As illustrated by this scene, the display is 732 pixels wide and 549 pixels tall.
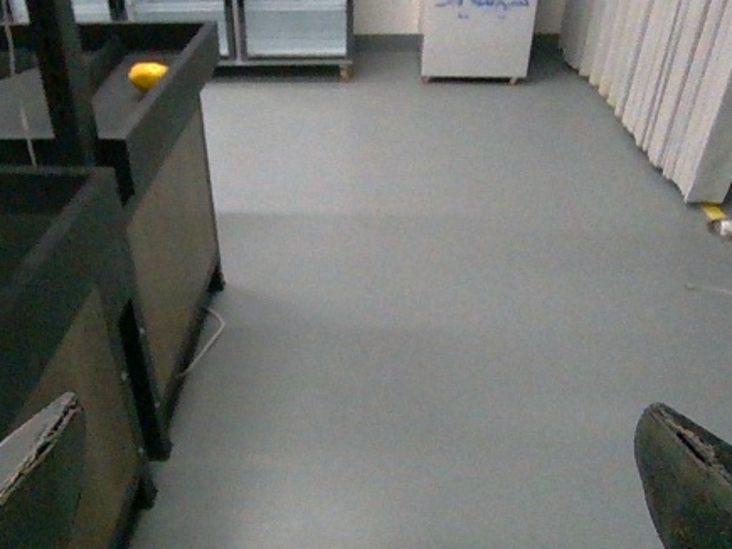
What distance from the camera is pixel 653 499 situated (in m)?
0.10

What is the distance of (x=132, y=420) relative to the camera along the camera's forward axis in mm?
1086

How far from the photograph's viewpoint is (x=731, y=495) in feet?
0.28

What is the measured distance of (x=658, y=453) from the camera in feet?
0.32

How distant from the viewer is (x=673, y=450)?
95mm

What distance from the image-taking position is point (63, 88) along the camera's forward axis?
0.88 m

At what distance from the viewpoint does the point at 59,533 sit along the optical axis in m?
0.09
